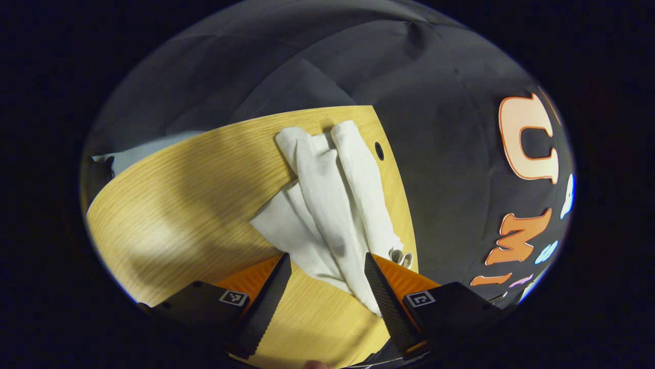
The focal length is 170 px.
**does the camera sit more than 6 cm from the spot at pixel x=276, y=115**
yes

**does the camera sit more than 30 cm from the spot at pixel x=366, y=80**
yes

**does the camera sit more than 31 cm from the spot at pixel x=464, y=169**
yes

